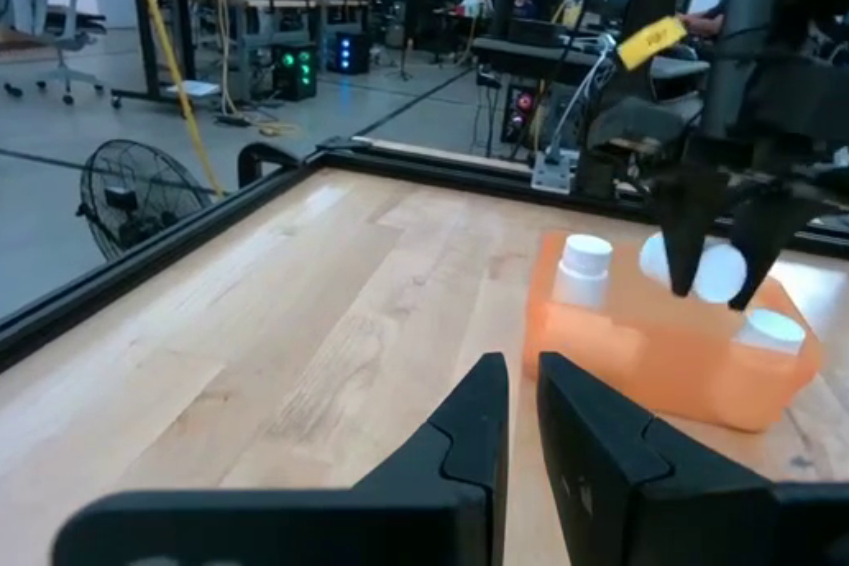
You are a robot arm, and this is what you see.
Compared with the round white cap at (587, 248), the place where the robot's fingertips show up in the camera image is lower.
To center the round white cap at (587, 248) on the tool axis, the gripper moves 7 centimetres right and 5 centimetres down.
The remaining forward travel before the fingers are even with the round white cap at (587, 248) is 25 centimetres.
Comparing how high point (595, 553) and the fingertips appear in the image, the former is lower.
